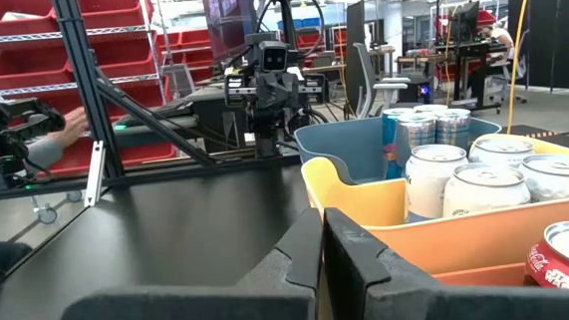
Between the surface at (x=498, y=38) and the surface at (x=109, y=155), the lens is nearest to the surface at (x=109, y=155).
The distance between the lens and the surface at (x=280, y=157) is 2.6 ft.
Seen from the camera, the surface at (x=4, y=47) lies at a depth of 9.3 ft.
